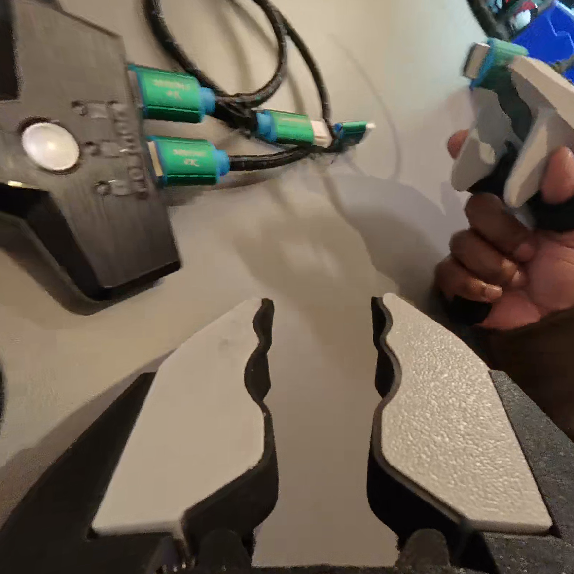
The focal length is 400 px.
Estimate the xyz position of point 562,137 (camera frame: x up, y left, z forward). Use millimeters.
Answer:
(78, -146, 206)

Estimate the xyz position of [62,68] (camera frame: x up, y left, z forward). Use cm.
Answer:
(6.8, 7.0, 14.2)

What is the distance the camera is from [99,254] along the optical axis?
0.143m

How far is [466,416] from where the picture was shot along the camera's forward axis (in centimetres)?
7.5

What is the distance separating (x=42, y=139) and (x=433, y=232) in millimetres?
277

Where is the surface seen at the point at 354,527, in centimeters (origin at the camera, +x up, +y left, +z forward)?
(-12.4, -3.5, 18.9)

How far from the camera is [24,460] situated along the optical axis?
13.0cm

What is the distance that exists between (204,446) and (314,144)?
20.4 centimetres

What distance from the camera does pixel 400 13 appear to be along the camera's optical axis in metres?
0.419

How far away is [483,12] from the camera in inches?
9.11

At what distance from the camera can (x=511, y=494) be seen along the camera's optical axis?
0.194 ft

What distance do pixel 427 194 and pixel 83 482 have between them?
334mm

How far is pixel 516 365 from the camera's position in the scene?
27.9cm

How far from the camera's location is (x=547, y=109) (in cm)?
20.0

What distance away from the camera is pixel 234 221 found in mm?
212

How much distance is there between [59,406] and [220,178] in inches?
5.10
